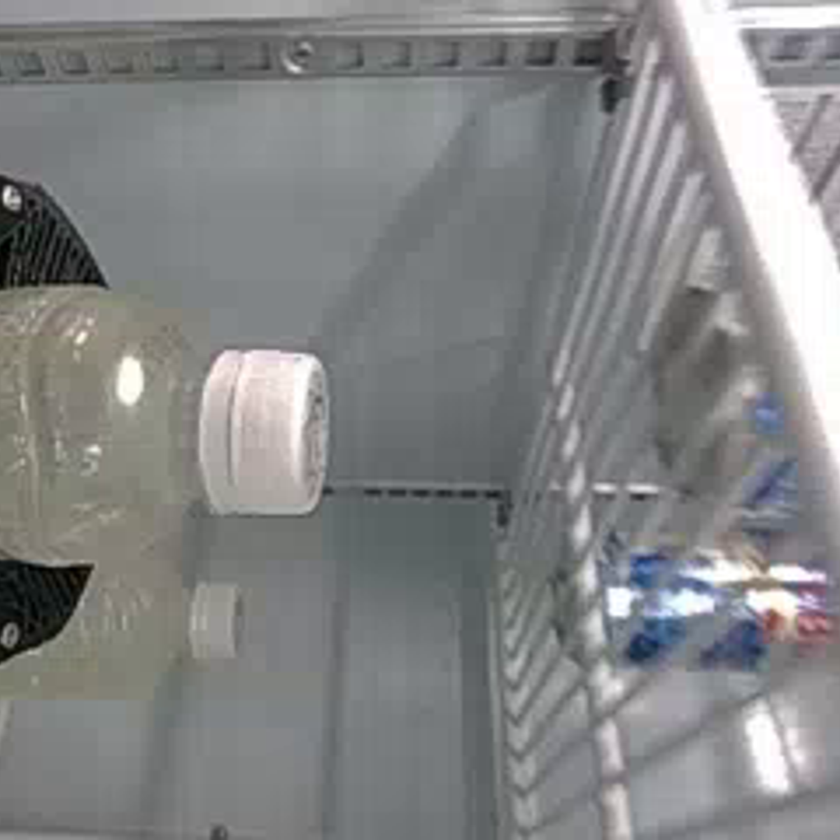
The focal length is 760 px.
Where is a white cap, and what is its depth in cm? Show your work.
Pixel: (267, 414)
Edge pixels: (264, 351), (264, 512)
Size in pixels = 512 − 351 = 161 px
Real size ≈ 3.1 cm
Distance from the camera = focal length × real size / size in pixels = 760 × 3.1 / 161 = 14.6 cm
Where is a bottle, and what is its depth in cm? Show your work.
Pixel: (12, 425)
Edge pixels: (21, 292), (21, 558)
Size in pixels = 558 − 292 = 266 px
Real size ≈ 4.8 cm
Distance from the camera = focal length × real size / size in pixels = 760 × 4.8 / 266 = 13.7 cm
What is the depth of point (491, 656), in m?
0.443
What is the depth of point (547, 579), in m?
0.362
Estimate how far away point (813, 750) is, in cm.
40.6
